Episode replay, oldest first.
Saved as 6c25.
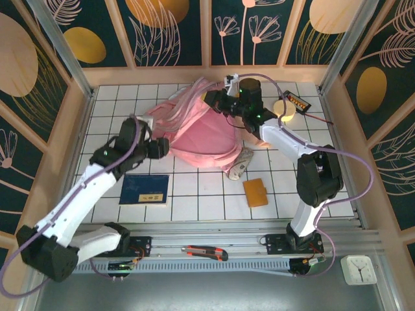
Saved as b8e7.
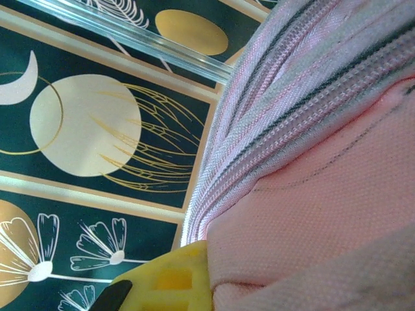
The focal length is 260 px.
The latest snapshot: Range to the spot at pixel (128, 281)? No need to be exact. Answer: 6 cm
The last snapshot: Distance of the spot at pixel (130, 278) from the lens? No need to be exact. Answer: 7 cm
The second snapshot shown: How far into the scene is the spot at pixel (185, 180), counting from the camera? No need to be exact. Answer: 71 cm
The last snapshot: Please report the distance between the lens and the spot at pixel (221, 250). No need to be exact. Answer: 8 cm
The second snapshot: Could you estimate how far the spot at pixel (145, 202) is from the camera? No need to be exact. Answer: 68 cm
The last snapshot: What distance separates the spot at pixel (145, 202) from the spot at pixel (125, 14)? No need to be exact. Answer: 46 cm
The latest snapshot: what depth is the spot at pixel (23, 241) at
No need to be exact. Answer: 58 cm
